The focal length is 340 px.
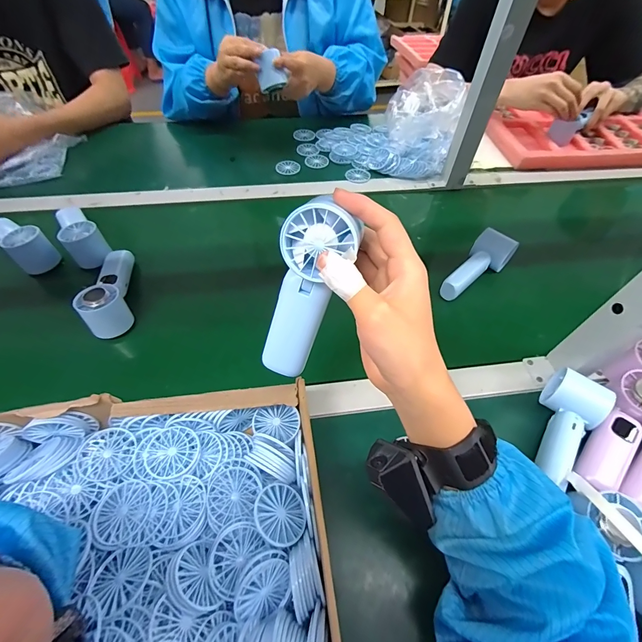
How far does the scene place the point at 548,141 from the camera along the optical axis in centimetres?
74.8

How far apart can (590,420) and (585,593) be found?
21.7 cm

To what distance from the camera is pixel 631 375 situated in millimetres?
390

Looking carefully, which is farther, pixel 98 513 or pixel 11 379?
pixel 11 379

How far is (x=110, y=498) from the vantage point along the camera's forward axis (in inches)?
12.17

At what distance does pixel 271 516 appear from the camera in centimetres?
29.7

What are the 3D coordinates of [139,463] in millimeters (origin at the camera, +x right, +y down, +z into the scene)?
(-174, 137, 327)

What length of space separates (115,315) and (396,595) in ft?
1.477

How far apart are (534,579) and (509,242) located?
441mm

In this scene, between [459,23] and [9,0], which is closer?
[9,0]

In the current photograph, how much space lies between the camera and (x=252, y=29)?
0.743m

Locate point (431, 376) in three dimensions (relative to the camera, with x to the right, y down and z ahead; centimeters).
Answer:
(7.2, 3.6, 22.1)

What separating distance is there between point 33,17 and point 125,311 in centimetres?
78.7

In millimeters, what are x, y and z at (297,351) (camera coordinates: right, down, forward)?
(-20, 26, 293)

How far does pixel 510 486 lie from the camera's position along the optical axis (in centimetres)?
24.2

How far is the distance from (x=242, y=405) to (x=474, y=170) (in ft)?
2.275

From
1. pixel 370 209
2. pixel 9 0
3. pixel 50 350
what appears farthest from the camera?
pixel 50 350

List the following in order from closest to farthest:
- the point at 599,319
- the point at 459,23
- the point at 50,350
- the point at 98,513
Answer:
the point at 98,513 → the point at 599,319 → the point at 459,23 → the point at 50,350

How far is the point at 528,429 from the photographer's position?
42.3 centimetres

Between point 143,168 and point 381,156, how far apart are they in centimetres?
60.9

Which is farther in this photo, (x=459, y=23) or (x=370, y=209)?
(x=459, y=23)

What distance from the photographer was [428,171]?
69.7 centimetres

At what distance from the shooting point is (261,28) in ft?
2.410
